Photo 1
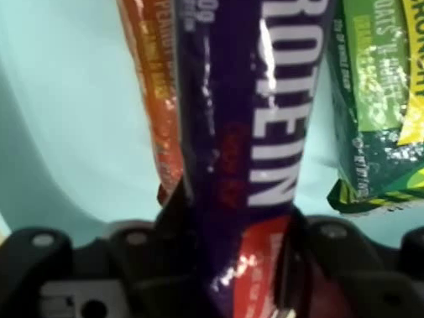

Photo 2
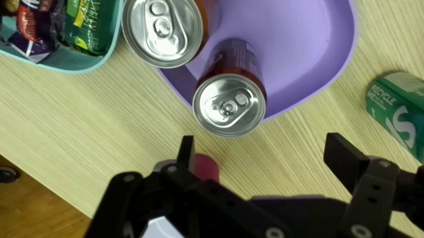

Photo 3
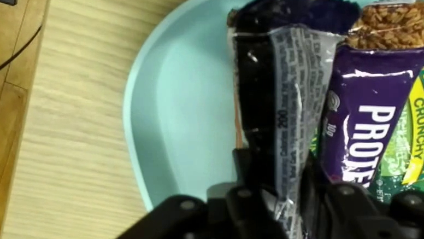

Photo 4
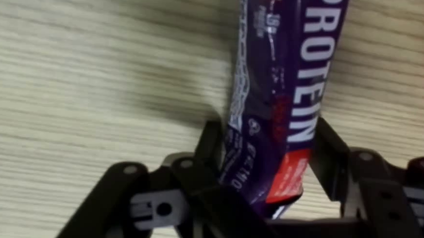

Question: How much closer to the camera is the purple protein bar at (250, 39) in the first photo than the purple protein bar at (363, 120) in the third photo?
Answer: 8.5 cm.

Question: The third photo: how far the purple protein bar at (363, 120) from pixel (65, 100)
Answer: Approx. 15.0 cm.

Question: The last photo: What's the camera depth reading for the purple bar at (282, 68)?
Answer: Approx. 12.0 cm.

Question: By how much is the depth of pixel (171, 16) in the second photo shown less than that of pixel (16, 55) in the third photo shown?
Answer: 74.4 cm.

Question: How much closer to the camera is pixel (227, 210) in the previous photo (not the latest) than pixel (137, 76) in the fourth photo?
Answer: 2.5 cm.

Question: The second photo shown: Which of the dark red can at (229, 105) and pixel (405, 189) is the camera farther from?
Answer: The dark red can at (229, 105).

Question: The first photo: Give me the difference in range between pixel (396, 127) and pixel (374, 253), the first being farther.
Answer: Approx. 8.2 cm.

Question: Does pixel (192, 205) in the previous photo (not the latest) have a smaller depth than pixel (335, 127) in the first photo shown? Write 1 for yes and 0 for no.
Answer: 1

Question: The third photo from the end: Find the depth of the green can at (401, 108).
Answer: Approx. 21.1 cm.

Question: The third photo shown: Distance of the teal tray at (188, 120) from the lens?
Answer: Approx. 22.2 cm.

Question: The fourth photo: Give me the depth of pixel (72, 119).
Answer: Approx. 15.3 cm.

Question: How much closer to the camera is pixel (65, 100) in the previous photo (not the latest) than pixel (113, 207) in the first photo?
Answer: 3.6 cm.

